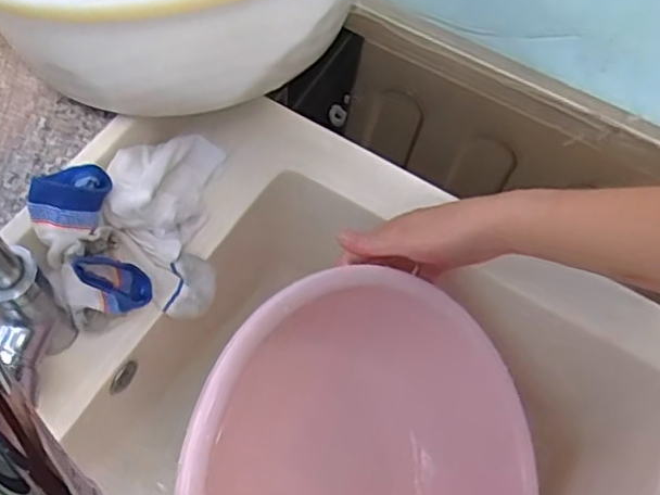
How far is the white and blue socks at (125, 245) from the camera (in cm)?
54.0
